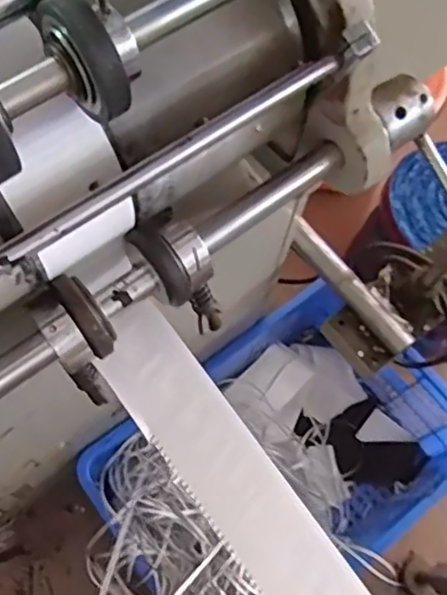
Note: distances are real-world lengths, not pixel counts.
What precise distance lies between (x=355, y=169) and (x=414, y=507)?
0.724 meters

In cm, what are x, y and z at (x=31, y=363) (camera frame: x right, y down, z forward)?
(-12.9, 4.4, 41.4)

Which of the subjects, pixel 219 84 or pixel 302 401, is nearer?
pixel 219 84

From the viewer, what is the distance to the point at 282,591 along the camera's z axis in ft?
1.556

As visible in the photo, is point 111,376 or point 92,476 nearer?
point 111,376

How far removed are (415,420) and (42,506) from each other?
0.747 meters

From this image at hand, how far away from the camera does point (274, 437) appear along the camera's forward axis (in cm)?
120.9

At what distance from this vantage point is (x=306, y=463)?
1.226 metres

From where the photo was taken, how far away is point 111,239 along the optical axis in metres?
0.438

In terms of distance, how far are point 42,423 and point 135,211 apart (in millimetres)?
432

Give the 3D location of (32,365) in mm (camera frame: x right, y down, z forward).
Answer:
(-128, 45, 414)

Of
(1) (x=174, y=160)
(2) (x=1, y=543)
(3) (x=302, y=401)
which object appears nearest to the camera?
(1) (x=174, y=160)

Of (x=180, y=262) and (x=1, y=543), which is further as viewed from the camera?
(x=1, y=543)

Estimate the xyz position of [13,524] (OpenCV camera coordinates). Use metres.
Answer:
(-0.395, 0.426, 1.158)

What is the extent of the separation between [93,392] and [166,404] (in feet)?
0.234

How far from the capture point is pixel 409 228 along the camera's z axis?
115.2cm

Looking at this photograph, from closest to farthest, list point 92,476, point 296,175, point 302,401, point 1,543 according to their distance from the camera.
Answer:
1. point 296,175
2. point 92,476
3. point 1,543
4. point 302,401

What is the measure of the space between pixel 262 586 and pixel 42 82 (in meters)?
0.386

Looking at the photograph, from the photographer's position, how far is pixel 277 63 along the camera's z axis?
41.7cm

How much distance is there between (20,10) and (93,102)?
6.0 centimetres

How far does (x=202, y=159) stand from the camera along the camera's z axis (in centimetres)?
42.6

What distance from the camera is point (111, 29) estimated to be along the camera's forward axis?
318 mm

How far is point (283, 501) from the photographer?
492 mm
